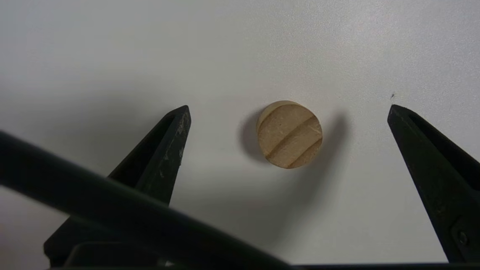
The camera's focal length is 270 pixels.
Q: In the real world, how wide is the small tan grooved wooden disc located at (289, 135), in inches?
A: 1.2
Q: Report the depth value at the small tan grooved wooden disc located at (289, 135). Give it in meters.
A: 0.130
